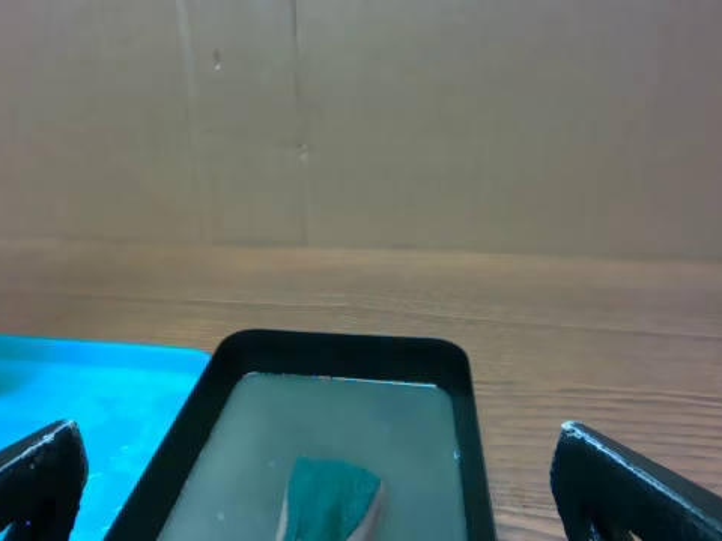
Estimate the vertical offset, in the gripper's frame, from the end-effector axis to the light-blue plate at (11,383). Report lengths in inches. Move 7.4 inches down.
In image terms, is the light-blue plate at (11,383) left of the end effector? yes
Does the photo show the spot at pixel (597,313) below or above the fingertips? The spot at pixel (597,313) appears above the fingertips in the photo.
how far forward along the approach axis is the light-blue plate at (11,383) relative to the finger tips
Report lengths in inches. Roughly 10.2 inches ahead of the tips.
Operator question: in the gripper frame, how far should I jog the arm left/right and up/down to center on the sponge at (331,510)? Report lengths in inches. You'd move 0.3 inches right and 6.0 inches down.
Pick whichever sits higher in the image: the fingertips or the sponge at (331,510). The fingertips are higher in the image.
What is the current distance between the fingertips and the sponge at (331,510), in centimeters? 18.9 centimeters away.
